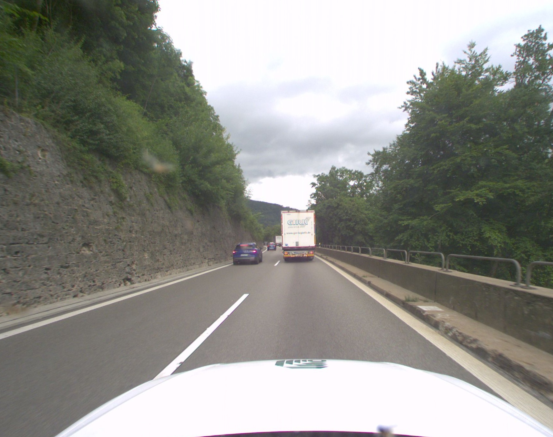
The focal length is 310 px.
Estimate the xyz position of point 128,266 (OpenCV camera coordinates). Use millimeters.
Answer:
(-5432, 1774, 11928)

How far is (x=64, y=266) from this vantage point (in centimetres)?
882

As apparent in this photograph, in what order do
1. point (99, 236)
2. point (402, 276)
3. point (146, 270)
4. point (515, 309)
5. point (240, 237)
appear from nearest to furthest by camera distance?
point (515, 309), point (402, 276), point (99, 236), point (146, 270), point (240, 237)

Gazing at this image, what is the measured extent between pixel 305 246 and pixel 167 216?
33.1ft

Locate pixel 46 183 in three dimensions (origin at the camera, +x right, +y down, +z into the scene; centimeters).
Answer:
(-632, -93, 921)

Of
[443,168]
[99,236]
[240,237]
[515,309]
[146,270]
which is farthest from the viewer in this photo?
[240,237]

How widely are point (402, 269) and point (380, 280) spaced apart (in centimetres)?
161

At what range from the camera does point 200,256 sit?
802 inches

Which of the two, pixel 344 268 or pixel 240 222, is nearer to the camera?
pixel 344 268

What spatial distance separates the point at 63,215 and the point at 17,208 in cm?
149

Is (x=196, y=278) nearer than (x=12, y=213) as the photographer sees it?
No

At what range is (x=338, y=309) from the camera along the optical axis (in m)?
6.76

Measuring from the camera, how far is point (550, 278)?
24.7 metres

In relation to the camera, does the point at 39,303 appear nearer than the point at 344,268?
Yes

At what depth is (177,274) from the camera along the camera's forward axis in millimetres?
15663

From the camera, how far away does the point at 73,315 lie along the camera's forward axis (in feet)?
23.2

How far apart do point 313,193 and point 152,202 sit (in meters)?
58.2

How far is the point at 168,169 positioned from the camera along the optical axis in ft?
58.3

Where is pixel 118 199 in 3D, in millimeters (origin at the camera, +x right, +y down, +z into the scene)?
(-6043, -691, 12689)

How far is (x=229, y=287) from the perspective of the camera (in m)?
10.8

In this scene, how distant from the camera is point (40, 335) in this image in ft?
18.1

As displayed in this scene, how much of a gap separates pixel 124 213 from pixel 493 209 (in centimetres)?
3387

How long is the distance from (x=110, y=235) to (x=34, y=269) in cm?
356
